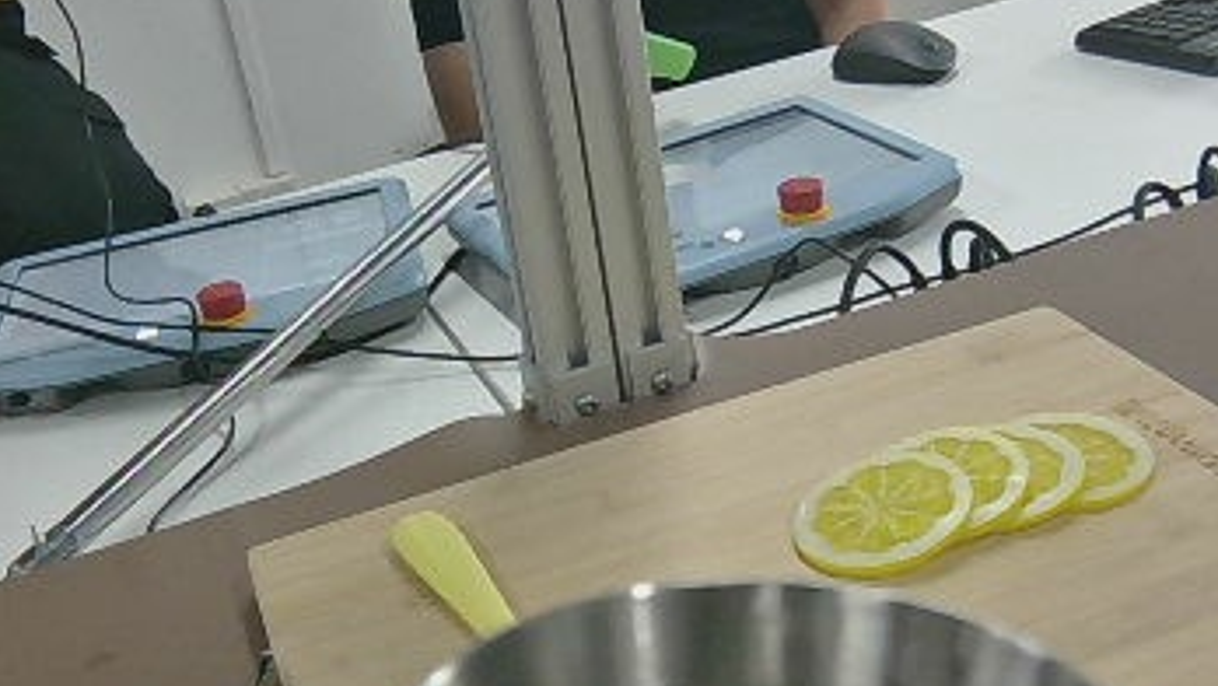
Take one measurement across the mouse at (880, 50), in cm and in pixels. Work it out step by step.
True size: about 9.9 cm
Edges: (834, 50), (957, 50)
Apparent size = 957 - 834 = 123 px
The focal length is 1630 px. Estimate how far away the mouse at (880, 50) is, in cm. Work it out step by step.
Distance from the camera = focal length * true size / apparent size = 1630 * 9.9 / 123 = 131.2 cm
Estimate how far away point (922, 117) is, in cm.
123.4
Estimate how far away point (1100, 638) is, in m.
0.460
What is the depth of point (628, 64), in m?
0.601
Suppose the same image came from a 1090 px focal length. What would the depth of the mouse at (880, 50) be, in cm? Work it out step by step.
Distance from the camera = focal length * true size / apparent size = 1090 * 9.9 / 123 = 87.7 cm
